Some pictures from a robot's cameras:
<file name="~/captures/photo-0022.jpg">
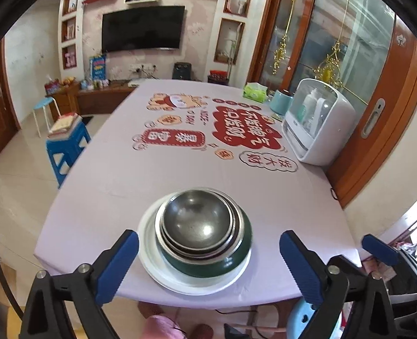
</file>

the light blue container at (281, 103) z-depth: 84.7 cm
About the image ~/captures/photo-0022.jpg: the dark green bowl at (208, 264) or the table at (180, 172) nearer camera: the dark green bowl
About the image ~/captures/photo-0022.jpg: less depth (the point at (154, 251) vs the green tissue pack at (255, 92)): the point at (154, 251)
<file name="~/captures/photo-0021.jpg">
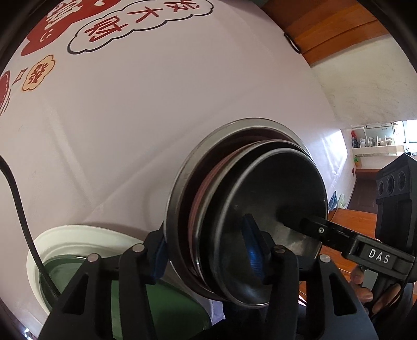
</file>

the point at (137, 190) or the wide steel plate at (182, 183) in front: the wide steel plate at (182, 183)
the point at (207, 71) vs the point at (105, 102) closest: the point at (105, 102)
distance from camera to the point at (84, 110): 10.4 cm
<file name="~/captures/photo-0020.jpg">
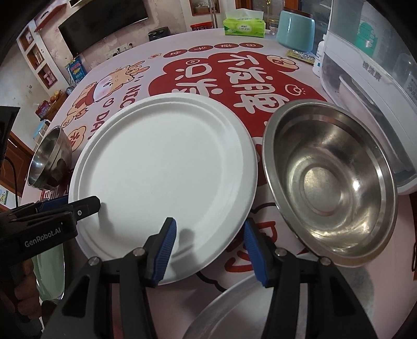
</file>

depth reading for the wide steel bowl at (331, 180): 13.3 cm
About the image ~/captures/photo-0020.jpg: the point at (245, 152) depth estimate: 13.7 cm
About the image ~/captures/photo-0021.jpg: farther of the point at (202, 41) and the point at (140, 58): the point at (202, 41)
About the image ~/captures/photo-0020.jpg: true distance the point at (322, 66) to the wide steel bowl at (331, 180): 20.7 cm
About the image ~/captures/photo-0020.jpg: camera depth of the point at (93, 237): 12.7 cm
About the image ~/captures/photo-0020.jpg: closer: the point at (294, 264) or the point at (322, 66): the point at (294, 264)
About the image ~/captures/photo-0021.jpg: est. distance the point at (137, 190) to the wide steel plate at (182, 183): 6.0 cm
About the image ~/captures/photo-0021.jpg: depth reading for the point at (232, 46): 15.1 cm
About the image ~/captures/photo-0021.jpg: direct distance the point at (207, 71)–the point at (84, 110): 12.9 cm
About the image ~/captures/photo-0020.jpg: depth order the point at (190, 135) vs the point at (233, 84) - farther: the point at (233, 84)
